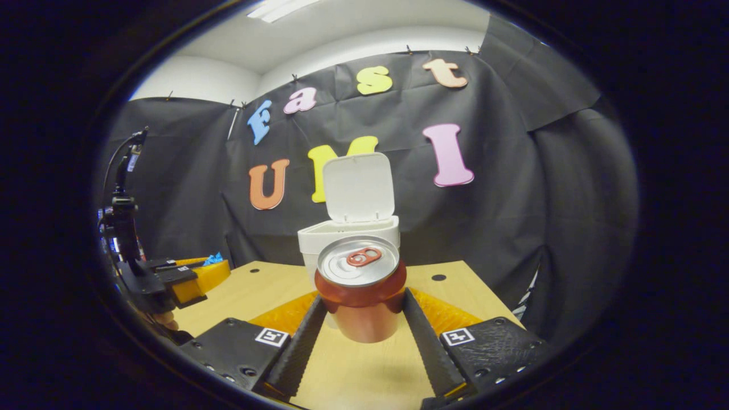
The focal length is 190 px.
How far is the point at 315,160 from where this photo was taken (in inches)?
31.70

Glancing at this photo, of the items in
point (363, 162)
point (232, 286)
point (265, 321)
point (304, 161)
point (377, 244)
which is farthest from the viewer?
point (304, 161)

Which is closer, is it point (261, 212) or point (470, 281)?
point (470, 281)

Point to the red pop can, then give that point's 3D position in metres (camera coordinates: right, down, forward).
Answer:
[360,290], at (-0.003, 0.052, 0.097)

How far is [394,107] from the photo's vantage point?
70.3 cm

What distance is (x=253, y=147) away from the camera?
0.917 meters

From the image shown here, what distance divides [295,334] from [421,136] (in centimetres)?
77.3

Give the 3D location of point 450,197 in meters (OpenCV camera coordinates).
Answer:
(0.323, -0.061, 0.639)

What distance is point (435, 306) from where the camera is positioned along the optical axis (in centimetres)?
10.2

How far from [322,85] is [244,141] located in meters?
0.641

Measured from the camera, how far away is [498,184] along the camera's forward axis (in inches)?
22.92

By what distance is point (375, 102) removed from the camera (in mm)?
727

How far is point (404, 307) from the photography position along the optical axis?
0.404 ft

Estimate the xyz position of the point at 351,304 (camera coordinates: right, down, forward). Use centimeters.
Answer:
(-0.9, 6.3, 9.7)

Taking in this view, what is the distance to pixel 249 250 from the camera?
95.3 centimetres

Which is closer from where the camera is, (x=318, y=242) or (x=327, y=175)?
(x=318, y=242)

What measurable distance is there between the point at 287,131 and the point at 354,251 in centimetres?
100.0

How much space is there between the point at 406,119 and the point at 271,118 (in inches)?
31.95
